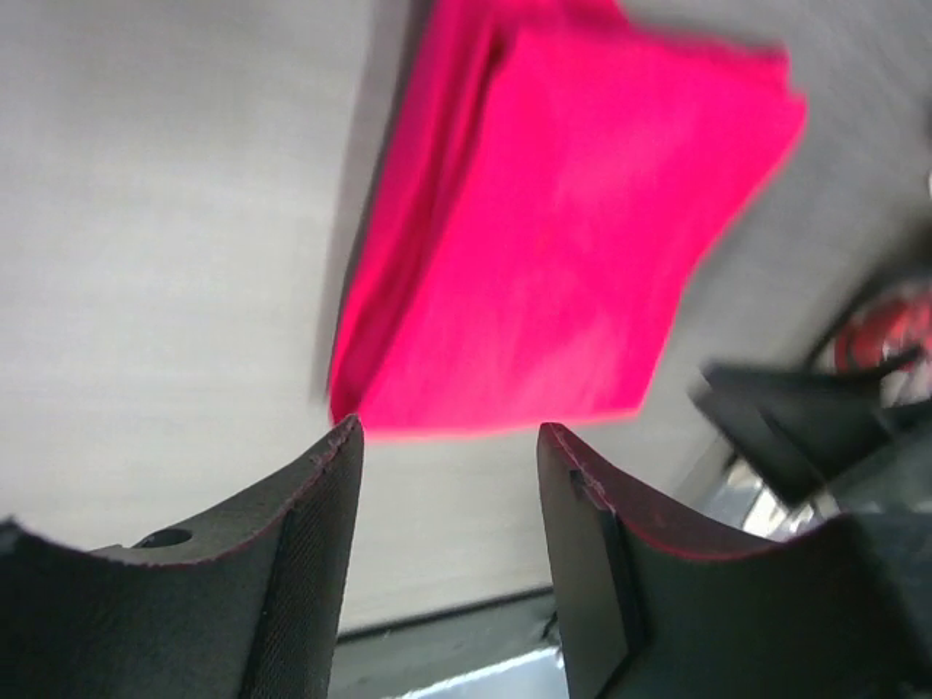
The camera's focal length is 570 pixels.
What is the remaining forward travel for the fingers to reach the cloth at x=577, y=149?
6 inches.
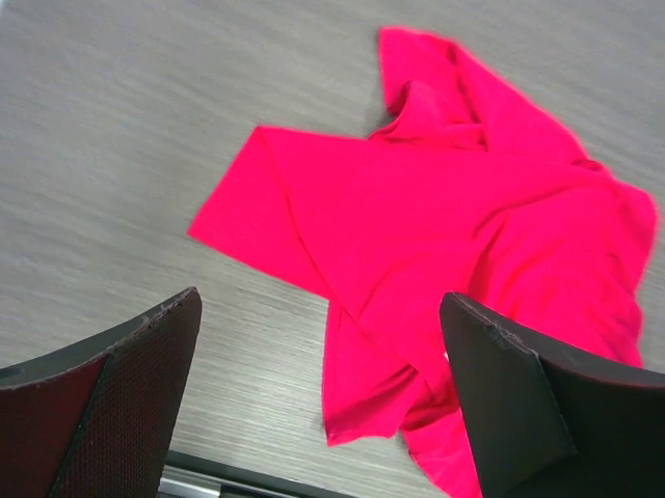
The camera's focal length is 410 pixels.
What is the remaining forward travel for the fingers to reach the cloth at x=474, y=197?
7 inches.
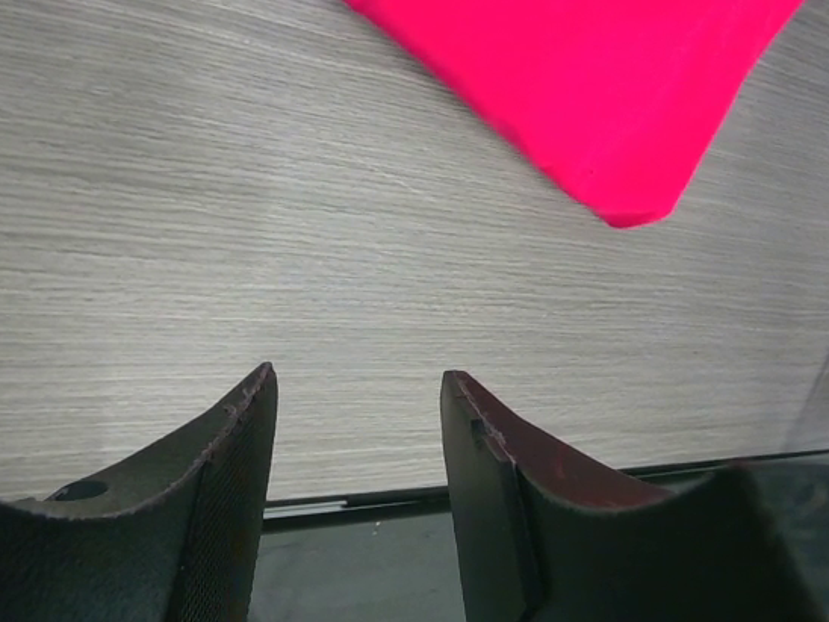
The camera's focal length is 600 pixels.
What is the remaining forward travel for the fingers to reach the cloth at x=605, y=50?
8 inches.
